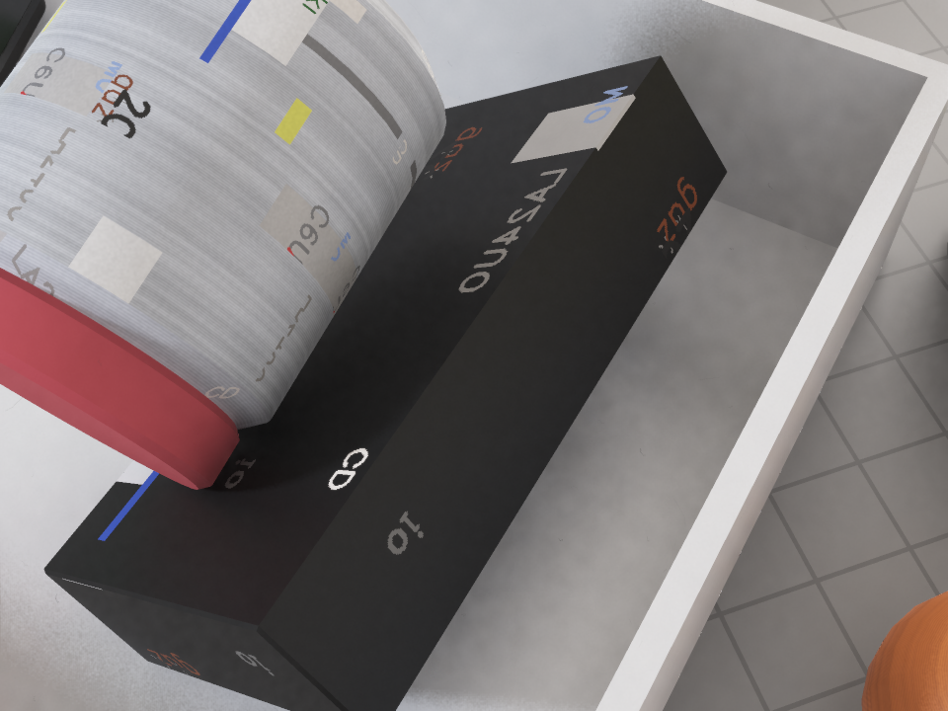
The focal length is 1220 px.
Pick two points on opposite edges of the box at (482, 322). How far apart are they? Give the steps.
True span: about 18.2 cm
Edges: (189, 675), (678, 88)
Span in the image = sqrt((678 - 189)^2 + (675 - 88)^2) = 764 px
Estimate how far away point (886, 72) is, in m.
0.313
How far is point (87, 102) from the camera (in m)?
0.225
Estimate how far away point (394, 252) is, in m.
0.301
